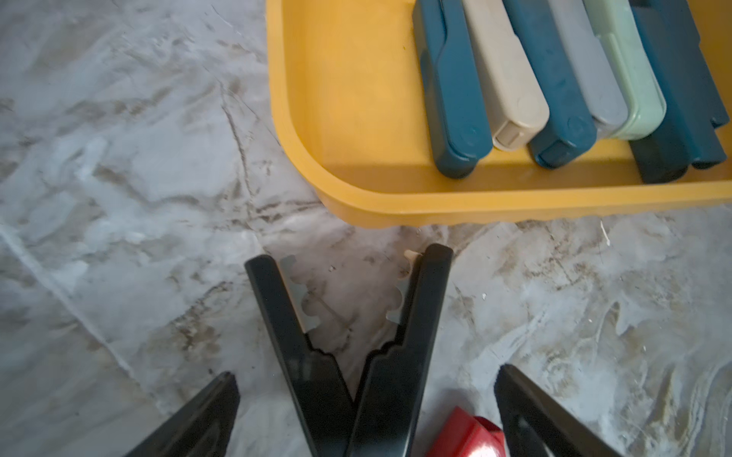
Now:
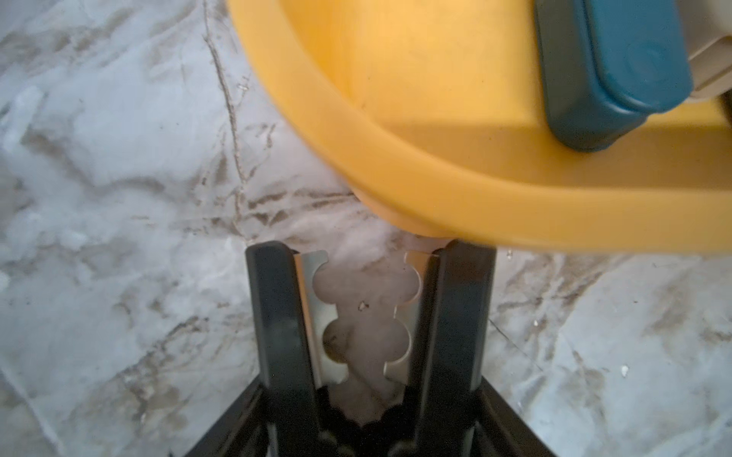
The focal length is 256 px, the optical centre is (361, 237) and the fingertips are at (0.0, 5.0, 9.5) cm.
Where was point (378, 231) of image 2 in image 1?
[339, 224]
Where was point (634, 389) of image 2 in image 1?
[489, 305]
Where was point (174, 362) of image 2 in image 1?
[210, 311]
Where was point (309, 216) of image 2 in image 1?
[296, 216]
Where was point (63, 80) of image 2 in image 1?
[123, 133]
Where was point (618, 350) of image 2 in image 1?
[480, 285]
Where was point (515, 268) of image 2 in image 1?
[421, 241]
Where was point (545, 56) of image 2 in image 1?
[429, 125]
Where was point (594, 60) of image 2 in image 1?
[447, 134]
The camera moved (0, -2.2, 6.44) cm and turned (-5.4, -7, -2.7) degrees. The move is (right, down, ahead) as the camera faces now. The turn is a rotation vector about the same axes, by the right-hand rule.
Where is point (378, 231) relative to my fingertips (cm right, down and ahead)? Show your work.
Match in image 1: (339, 224)
Lens distortion: small
With the camera's turn undone = (339, 224) rotated by (5.4, 7, 2.7) degrees = (372, 199)
Disparity in y = 199 - 231 = -32 px
Pixels from centre = 199 - 237 = -38 px
Depth = (focal length · move down - pixels from centre · move ahead) / disparity = (256 · (-2.2) - (-38) · 6.44) / (-32) = (-563.2 - (-244.72)) / (-32) = -318.48 / (-32) = 10.0 cm
Right of the camera = (x - centre x) · depth / focal length = (378 - 361) · 10.0 / 256 = 0.7 cm
Down from the camera = (y - centre y) · depth / focal length = (231 - 237) · 10.0 / 256 = -0.2 cm
Offset = (right, down, depth) - fingertips = (0.7, -0.2, 10.0) - (0.0, 5.0, 9.5) = (0.7, -5.2, 0.5) cm
Is that point where the fingertips would close? no
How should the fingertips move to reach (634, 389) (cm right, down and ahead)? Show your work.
Match in image 1: (489, 305)
Lens distortion: small
With the camera's turn undone = (489, 305) rotated by (5.4, 7, 2.7) degrees = (524, 291)
Disparity in x = 524 - 634 = -110 px
Pixels from centre = 524 - 361 = 163 px
Depth = (focal length · move right - pixels from centre · move ahead) / disparity = (256 · 0 - 163 · 6.44) / (-110) = (0 - 1049.72) / (-110) = -1049.72 / (-110) = 9.5 cm
Right of the camera ≈ 10.1 cm
Down from the camera ≈ 5.3 cm
Offset = (right, down, depth) - fingertips = (10.1, 5.3, 9.5) - (0.0, 5.0, 9.5) = (10.1, 0.3, 0.0) cm
Is that point where the fingertips would close? no
